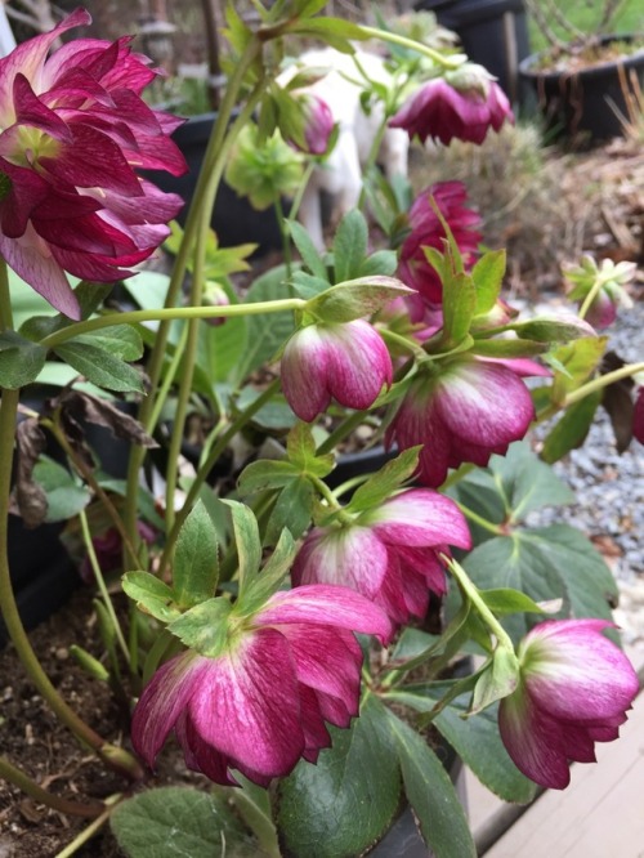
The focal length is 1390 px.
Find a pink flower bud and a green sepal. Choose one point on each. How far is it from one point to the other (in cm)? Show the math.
Pink flower bud: at (566, 698), depth: about 35.9 cm
Green sepal: at (195, 559), depth: about 34.8 cm
Difference across the image: about 10.2 cm
Depth difference = 35.9 - 34.8 = 1.1 cm
Total distance = sqrt(difference across the image^2 + depth difference^2) = sqrt(10.2^2 + 1.1^2) = 10.3 cm
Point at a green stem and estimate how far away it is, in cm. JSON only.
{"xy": [169, 316], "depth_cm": 35.5}
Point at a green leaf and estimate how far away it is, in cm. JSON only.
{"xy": [474, 741], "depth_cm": 45.7}
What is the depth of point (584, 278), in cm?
50.7
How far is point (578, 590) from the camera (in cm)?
53.9
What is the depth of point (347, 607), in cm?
33.4
